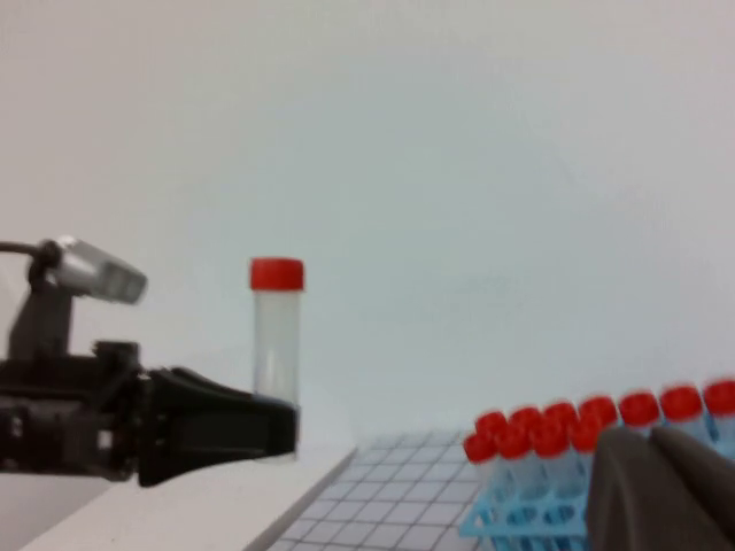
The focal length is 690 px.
<question>What's the camera depth reading for the rack at (511, 510)?
(A) 187.0 cm
(B) 52.4 cm
(C) 122.4 cm
(D) 80.1 cm</question>
<answer>(B) 52.4 cm</answer>
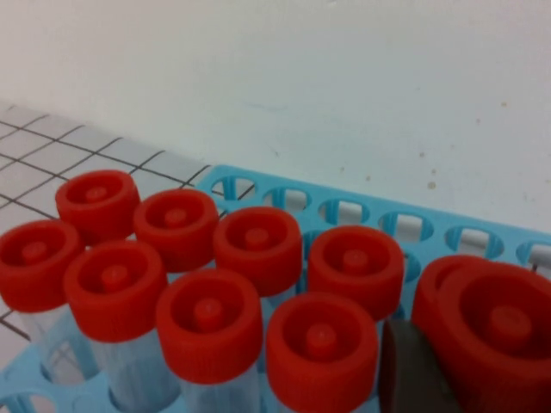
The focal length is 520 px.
<question>What's the camera depth reading for the spot at (78, 120)?
(A) 41.8 cm
(B) 21.9 cm</question>
<answer>(A) 41.8 cm</answer>
